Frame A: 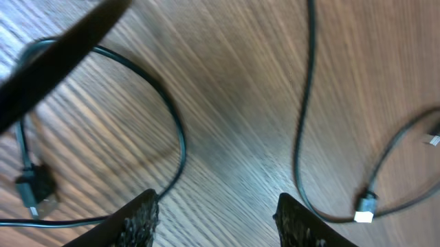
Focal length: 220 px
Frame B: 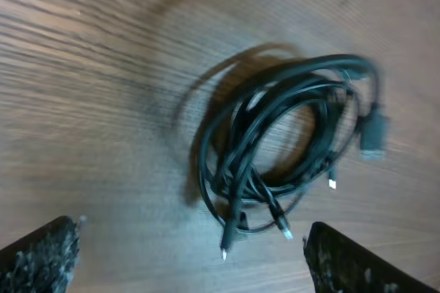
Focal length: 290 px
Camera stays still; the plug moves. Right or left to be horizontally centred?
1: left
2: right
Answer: 1
